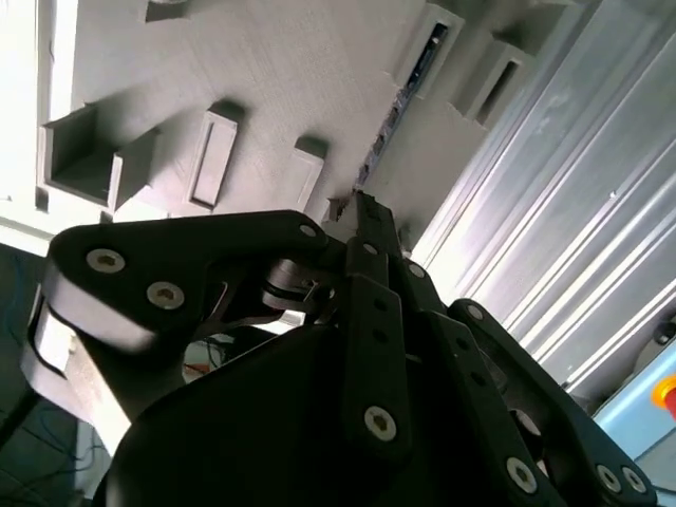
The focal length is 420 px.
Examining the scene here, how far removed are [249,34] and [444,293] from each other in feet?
0.64

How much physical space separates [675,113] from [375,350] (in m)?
0.23

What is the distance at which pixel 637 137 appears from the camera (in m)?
0.22

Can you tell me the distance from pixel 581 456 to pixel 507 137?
0.583ft

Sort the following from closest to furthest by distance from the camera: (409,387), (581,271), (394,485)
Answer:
(394,485), (409,387), (581,271)

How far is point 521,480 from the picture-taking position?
0.07 metres

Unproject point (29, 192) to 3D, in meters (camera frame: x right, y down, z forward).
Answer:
(-0.191, -0.036, 0.257)

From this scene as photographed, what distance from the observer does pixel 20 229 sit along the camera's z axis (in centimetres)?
27.3

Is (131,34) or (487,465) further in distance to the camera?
(131,34)

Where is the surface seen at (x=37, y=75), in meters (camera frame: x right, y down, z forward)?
(-0.158, -0.092, 0.218)

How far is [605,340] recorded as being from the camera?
298 mm

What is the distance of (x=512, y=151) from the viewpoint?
0.23 metres

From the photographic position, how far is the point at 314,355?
84mm

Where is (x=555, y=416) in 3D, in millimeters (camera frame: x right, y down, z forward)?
(51, 39, 96)

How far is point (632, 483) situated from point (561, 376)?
268 mm

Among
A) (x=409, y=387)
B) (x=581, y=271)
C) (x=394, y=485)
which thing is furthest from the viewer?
(x=581, y=271)

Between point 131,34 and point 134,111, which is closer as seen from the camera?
point 131,34

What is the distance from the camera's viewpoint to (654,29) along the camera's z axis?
0.19 meters

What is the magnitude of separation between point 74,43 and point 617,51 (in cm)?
26.7

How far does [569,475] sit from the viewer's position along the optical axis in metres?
0.09

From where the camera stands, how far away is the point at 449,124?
217 millimetres

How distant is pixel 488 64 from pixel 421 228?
0.10m

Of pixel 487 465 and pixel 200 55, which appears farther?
pixel 200 55
